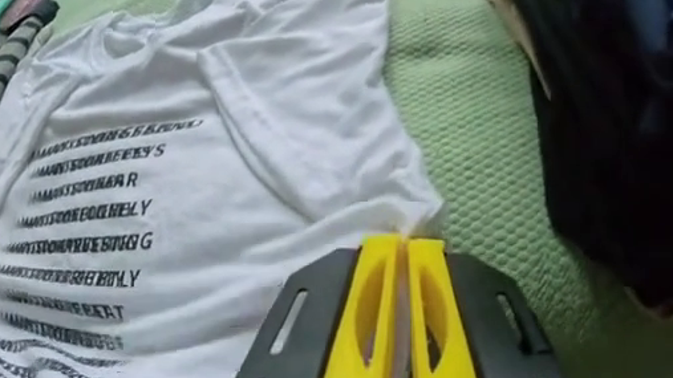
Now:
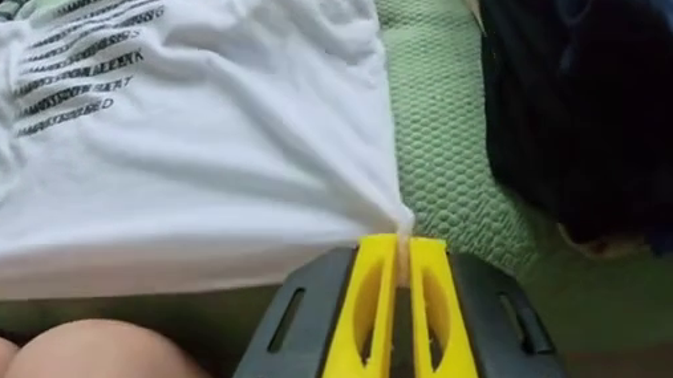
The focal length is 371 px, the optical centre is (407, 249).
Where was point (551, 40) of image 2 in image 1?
[626, 90]
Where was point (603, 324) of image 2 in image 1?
[657, 373]
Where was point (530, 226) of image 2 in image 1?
[590, 281]
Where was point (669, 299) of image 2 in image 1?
out of view
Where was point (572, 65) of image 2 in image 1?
[657, 126]
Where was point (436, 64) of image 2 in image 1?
[484, 100]
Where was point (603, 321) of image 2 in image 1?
[658, 370]
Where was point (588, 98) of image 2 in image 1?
[672, 163]
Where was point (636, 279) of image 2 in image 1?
out of view
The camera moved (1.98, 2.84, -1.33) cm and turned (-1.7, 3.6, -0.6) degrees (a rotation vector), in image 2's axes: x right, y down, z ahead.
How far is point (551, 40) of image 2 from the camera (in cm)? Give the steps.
Same point in image 1: (626, 90)
Lens distortion: too large to triangulate
Depth by eye: about 16.1 cm
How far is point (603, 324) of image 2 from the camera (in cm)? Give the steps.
Same point in image 1: (657, 373)
Lens distortion: too large to triangulate
Depth by eye: about 25.1 cm
